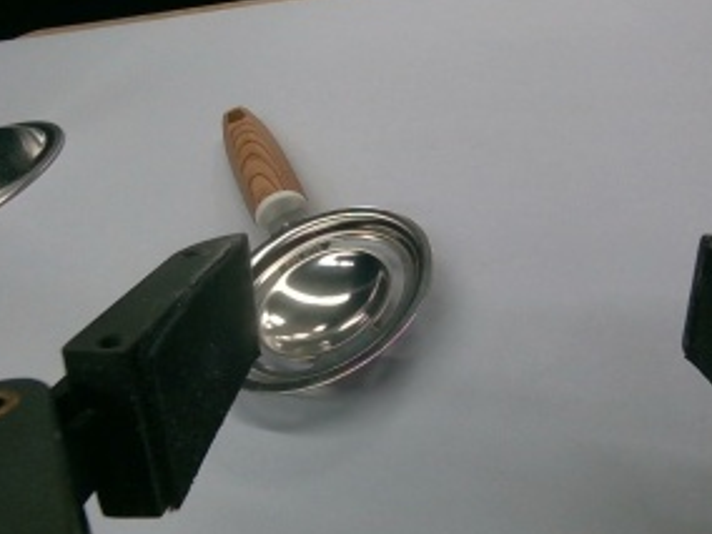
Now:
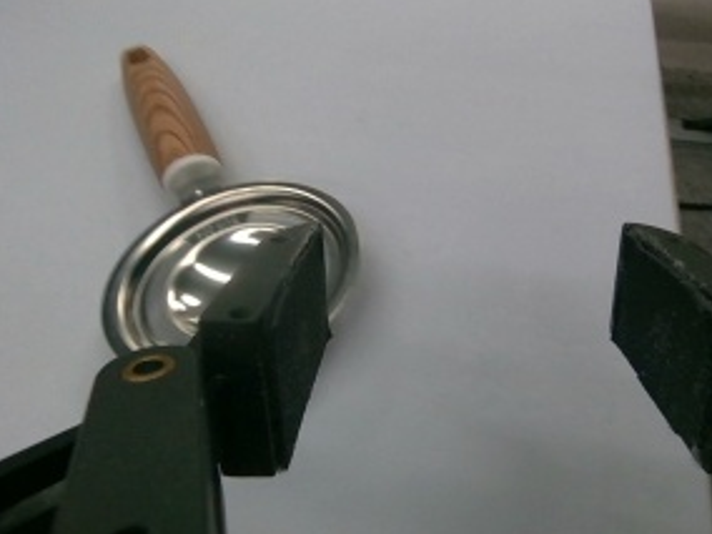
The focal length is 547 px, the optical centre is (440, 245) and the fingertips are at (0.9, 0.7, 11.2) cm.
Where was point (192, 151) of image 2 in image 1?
[279, 189]
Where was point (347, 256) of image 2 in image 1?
[421, 271]
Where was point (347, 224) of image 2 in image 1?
[421, 241]
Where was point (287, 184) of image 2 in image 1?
[365, 209]
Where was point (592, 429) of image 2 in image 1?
[686, 444]
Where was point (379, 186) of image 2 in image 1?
[453, 205]
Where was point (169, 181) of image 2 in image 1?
[260, 218]
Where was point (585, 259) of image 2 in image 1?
[672, 276]
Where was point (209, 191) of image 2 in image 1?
[295, 223]
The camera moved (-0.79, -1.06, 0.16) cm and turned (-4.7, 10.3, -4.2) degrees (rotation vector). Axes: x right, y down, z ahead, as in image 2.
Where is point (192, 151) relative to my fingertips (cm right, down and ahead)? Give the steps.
Same point in image 1: (279, 189)
Lens distortion: small
Without the rotation = (279, 189) rotated by (4.7, -10.3, 4.2) degrees = (169, 121)
Shift in y = 121 - 151 = -30 px
Pixels from centre = 121 - 245 = -124 px
Depth = (focal length * move down - pixels from centre * move ahead) / shift = (547 * (-1.06) - (-124) * 0.16) / (-30) = (-579.82 - (-19.84)) / (-30) = -559.98 / (-30) = 18.7 cm
Right of the camera = (x - centre x) * depth / focal length = (192 - 440) * 18.7 / 547 = -8.5 cm
Down from the camera = (y - centre y) * depth / focal length = (151 - 245) * 18.7 / 547 = -3.2 cm
From the fingertips = (right, down, depth) - fingertips = (-8.5, -3.2, 18.7) - (0.9, 0.7, 11.2) = (-9.4, -3.9, 7.5) cm
Between the fingers? no
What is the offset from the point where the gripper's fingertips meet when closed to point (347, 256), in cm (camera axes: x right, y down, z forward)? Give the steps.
Same point in image 1: (421, 271)
Lens distortion: small
Without the rotation = (421, 271) rotated by (4.7, -10.3, 4.2) degrees = (321, 221)
Shift in y = 221 - 256 = -35 px
Pixels from centre = 221 - 245 = -24 px
Depth = (focal length * move down - pixels from centre * move ahead) / shift = (547 * (-1.06) - (-24) * 0.16) / (-35) = (-579.82 - (-3.84)) / (-35) = -575.98 / (-35) = 16.5 cm
Right of the camera = (x - centre x) * depth / focal length = (347 - 440) * 16.5 / 547 = -2.8 cm
Down from the camera = (y - centre y) * depth / focal length = (256 - 245) * 16.5 / 547 = 0.3 cm
From the fingertips = (right, down, depth) - fingertips = (-2.8, 0.3, 16.5) - (0.9, 0.7, 11.2) = (-3.7, -0.4, 5.3) cm
Between the fingers? no
